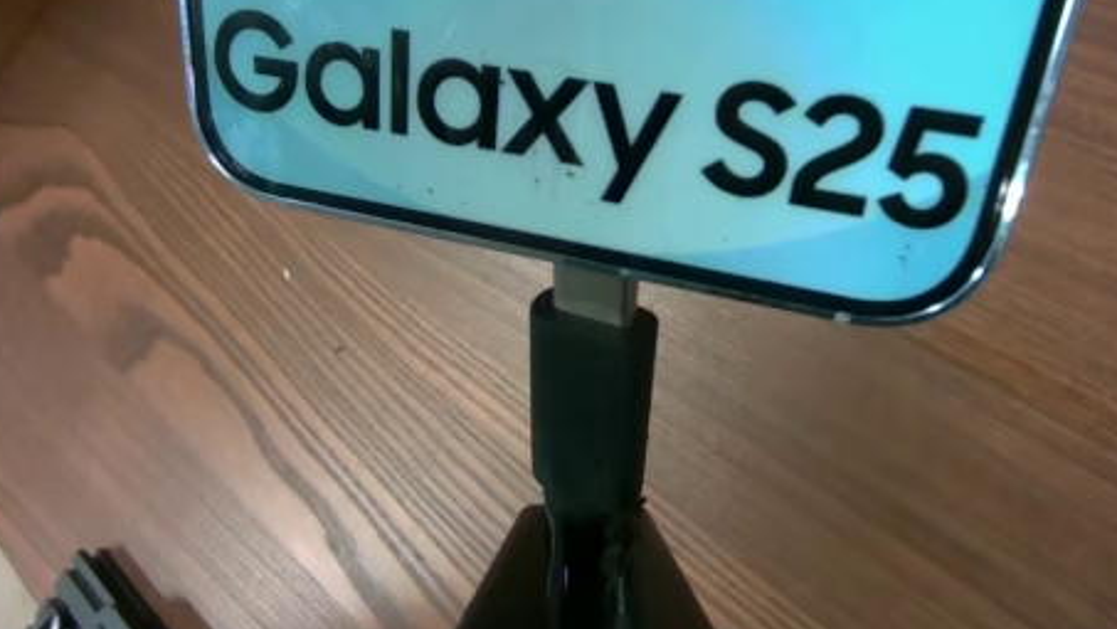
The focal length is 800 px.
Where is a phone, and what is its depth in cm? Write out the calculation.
Location: (647, 43)
Endpoints: (188, 65), (1059, 65)
Apparent size = 1059 − 188 = 871 px
Real size ≈ 7.2 cm
Distance from the camera = focal length × real size ÷ apparent size = 800 × 7.2 ÷ 871 = 6.6 cm
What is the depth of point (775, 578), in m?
0.343
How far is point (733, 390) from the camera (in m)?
0.373
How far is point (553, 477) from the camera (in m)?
0.087
